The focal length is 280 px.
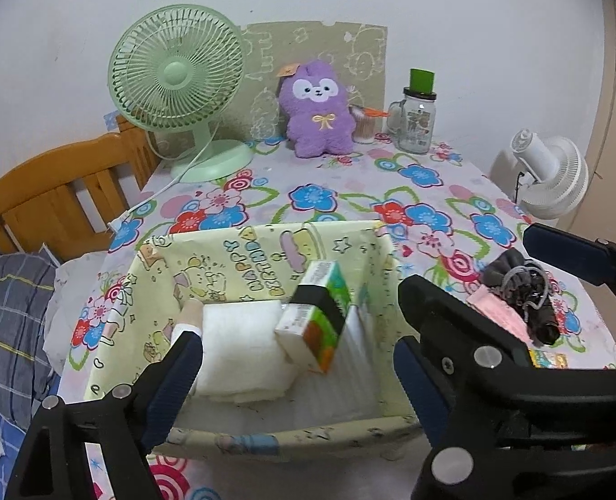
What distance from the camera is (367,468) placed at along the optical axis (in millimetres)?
156

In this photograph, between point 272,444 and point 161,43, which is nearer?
point 272,444

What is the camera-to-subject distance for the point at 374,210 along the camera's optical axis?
15.17 inches

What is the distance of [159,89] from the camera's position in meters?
0.309

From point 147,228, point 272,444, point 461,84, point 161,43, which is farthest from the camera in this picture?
point 461,84

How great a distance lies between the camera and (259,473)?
154 mm

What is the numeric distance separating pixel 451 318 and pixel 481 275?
0.277 metres

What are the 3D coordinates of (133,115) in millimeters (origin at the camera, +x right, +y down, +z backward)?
(-271, -216, -336)

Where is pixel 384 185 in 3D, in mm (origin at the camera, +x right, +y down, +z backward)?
(127, -108, -444)

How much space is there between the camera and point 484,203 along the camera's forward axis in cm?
41.3

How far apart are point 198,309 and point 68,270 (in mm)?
504

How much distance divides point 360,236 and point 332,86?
426mm

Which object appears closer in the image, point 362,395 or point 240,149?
point 362,395

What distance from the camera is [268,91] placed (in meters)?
0.549

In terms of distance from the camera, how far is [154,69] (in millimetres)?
287

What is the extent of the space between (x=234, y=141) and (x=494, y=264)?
0.533 metres

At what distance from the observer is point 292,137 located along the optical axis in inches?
20.35

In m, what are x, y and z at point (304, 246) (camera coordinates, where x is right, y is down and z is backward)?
(-0.003, -0.003, -0.214)

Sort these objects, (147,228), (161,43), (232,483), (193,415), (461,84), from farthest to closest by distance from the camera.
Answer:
(461,84) > (147,228) > (161,43) > (193,415) > (232,483)

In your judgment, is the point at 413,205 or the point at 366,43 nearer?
the point at 413,205

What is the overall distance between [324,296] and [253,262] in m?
0.066

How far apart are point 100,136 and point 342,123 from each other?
1.871 feet

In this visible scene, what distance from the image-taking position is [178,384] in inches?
3.15
